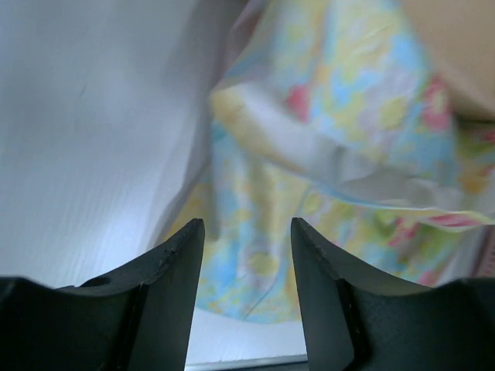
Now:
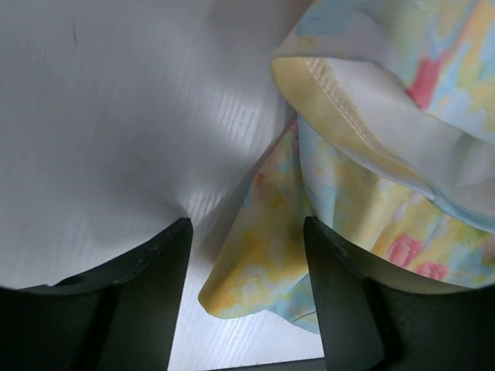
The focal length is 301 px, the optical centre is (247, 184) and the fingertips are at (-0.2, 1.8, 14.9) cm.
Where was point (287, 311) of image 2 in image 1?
[239, 311]
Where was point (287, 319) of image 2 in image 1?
[240, 318]
